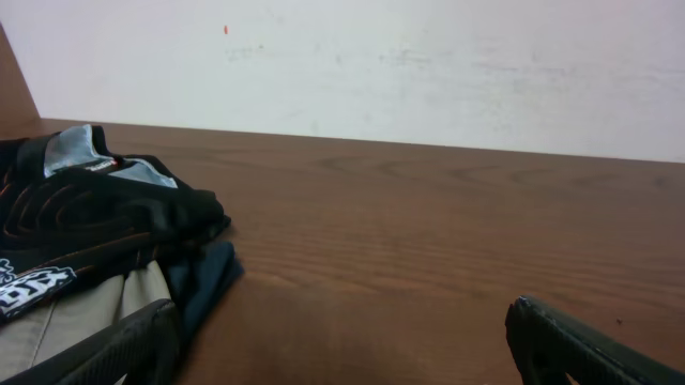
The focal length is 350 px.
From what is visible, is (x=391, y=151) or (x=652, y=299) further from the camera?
(x=391, y=151)

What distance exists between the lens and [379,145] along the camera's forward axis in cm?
59.1

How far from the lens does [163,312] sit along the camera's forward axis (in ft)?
0.282

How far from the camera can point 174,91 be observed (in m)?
0.584

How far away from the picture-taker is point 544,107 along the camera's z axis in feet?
1.853

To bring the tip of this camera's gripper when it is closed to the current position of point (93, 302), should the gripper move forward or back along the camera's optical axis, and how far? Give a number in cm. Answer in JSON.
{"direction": "forward", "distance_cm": 10.4}

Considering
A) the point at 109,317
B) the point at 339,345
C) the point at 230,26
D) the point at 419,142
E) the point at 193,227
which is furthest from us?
the point at 419,142

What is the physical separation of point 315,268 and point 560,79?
490 millimetres

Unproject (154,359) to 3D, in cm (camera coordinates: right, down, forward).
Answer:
(-4.6, 4.0, 8.3)

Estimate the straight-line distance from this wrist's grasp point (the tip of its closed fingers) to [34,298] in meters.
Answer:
0.175

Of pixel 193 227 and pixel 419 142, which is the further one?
pixel 419 142

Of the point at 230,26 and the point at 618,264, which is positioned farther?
the point at 230,26

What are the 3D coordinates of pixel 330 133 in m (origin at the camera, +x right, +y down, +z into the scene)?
(-0.025, -0.104, 0.604)

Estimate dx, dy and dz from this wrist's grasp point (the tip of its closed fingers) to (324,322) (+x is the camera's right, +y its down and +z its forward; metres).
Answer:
(-0.015, 0.074, 0.193)

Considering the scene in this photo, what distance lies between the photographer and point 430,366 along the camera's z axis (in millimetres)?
261

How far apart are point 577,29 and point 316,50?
0.388 m

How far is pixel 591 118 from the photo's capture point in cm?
57.0

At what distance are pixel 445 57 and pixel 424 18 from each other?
66 mm

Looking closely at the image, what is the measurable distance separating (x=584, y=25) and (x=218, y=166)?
0.571 meters

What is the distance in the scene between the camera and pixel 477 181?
50.9cm

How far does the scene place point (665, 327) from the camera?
30.5 centimetres

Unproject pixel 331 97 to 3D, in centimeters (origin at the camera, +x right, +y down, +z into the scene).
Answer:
(-2.2, -15.7, 57.3)

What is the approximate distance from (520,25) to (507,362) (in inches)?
18.36

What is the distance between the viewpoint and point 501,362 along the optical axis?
0.267 meters

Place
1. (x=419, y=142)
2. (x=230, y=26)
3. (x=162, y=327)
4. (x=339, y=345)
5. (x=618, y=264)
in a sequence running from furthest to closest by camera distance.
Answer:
(x=419, y=142), (x=230, y=26), (x=618, y=264), (x=339, y=345), (x=162, y=327)

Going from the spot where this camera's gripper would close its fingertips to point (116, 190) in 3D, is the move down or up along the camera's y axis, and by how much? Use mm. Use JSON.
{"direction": "up", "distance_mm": 36}

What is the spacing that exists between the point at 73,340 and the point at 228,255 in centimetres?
13.6
